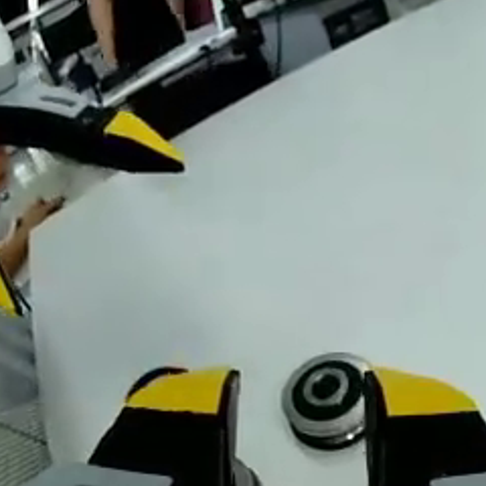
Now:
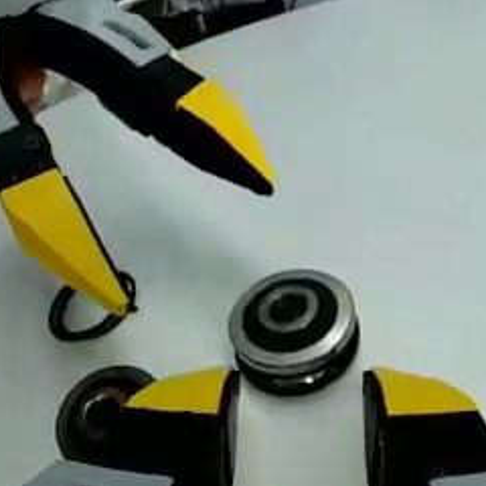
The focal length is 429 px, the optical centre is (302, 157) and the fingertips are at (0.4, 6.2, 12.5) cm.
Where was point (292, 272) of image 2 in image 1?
[328, 355]
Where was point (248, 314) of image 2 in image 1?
[295, 392]
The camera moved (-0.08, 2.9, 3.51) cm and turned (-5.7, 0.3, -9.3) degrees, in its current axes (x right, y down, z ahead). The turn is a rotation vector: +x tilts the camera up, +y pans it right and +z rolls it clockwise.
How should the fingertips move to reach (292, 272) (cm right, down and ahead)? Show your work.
Match in image 1: (328, 355)
Lens distortion: too large to triangulate
Depth ≈ 14.7 cm
Right of the camera = (x − centre x) × depth ÷ focal length = (292 − 302) × 14.7 ÷ 429 = -0.3 cm
Down from the camera = (y − centre y) × depth ÷ focal length = (272 − 157) × 14.7 ÷ 429 = 3.9 cm
Offset = (right, down, depth) − fingertips = (-0.3, 3.9, 14.7) − (0.4, 6.2, 12.5) = (-0.7, -2.3, 2.2) cm
If I closed now, would that point be between the fingertips? no
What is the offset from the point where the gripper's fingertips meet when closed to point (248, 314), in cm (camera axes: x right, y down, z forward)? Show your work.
Match in image 1: (295, 392)
Lens distortion: too large to triangulate
Depth ≈ 13.4 cm
Right of the camera ≈ -1.8 cm
Down from the camera ≈ 5.2 cm
Offset = (right, down, depth) − fingertips = (-1.8, 5.2, 13.4) − (0.4, 6.2, 12.5) = (-2.2, -1.0, 0.9) cm
If I closed now, would that point be between the fingertips? maybe
